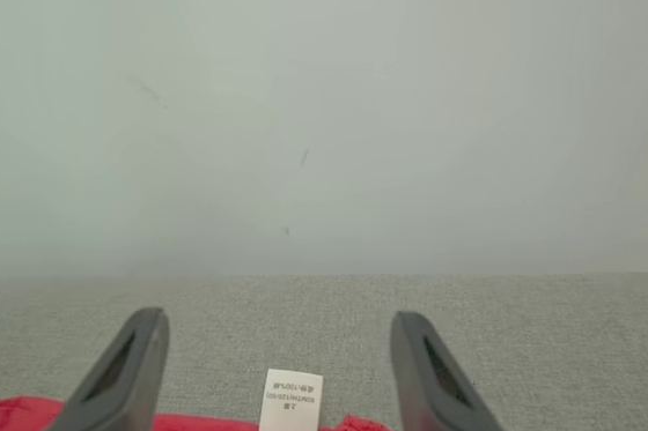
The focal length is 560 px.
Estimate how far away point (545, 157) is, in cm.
55.6
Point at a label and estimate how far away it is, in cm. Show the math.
Pixel: (291, 392)
Edges: (263, 404), (319, 411)
Size in pixels = sqrt((319 - 263)^2 + (411 - 404)^2) = 56 px
True size ≈ 2.5 cm
Depth = focal length * true size / size in pixels = 560 * 2.5 / 56 = 25.0 cm
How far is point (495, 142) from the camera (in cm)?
55.6
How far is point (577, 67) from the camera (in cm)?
50.6
